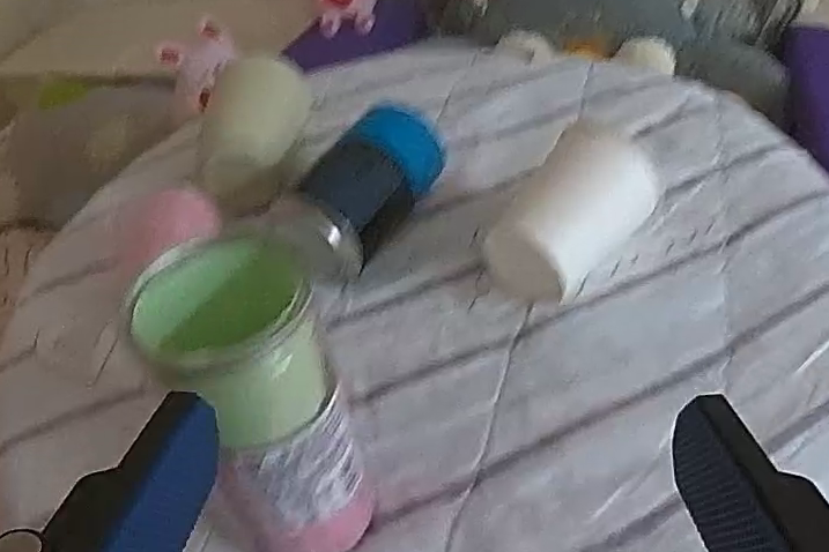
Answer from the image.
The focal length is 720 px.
Starting from the centre of the picture, which direction leads away from the white paper cup at column 571, row 215, left or right?

left

Suppose a pointer is wrongly resting on the pale green cup at column 254, row 121 instead of the white paper cup at column 571, row 215. To fix it, should it slide right or left in the picture?

right

If the frame stays fixed, which way must the picture move to put the pale green cup at column 254, row 121 in the centre, right or left?

right

